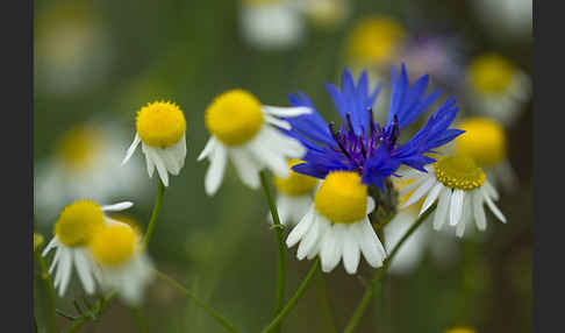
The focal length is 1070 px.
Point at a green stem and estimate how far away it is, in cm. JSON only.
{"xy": [155, 213], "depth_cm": 19.1}
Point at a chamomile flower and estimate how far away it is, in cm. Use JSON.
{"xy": [248, 139], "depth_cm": 18.2}
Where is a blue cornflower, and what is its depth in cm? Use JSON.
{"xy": [367, 134], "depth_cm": 21.9}
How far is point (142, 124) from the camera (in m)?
0.194
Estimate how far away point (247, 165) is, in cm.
18.0
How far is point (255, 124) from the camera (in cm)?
18.2
